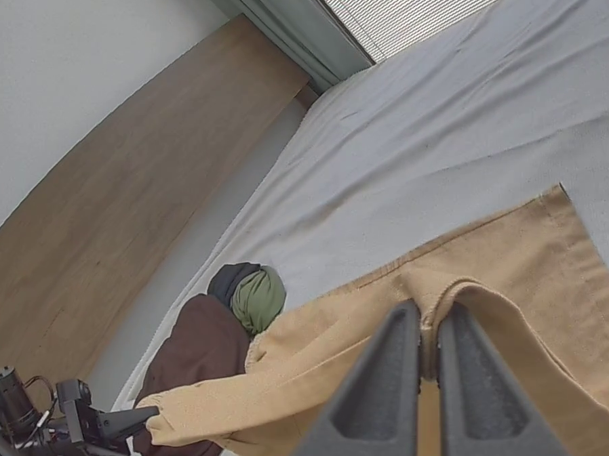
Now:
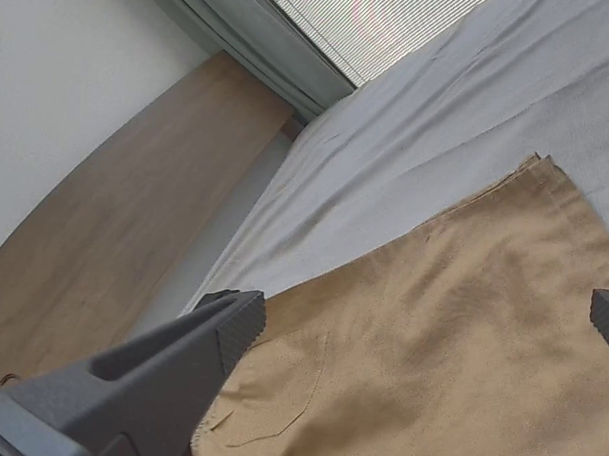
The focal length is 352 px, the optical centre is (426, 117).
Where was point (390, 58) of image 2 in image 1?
[410, 35]
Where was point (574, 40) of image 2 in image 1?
[604, 68]
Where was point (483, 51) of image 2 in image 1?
[510, 55]
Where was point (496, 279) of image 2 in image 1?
[519, 300]
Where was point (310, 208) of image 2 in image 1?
[330, 189]
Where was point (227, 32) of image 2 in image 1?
out of view
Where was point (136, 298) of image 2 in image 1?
[150, 259]
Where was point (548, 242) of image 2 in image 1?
[559, 267]
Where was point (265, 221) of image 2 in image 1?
[281, 194]
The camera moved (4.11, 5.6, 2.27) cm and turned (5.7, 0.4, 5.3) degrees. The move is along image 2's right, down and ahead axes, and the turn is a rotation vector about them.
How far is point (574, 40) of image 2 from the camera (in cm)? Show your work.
Match in image 1: (604, 68)
Lens distortion: too large to triangulate
Estimated depth ≈ 43.5 cm
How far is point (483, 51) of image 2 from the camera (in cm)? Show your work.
Match in image 1: (510, 55)
Lens distortion: small
With the camera's turn undone = (510, 55) rotated by (-5.7, -0.4, -5.3) degrees = (502, 83)
Parallax in y = 83 - 51 = 32 px
Pixels from centre = 83 - 117 = -34 px
Depth = (focal length * move down - pixels from centre * move ahead) / parallax = (352 * 5.6 - (-34) * 2.27) / 32 = (1971.2 - (-77.18)) / 32 = 2048.38 / 32 = 64.0 cm
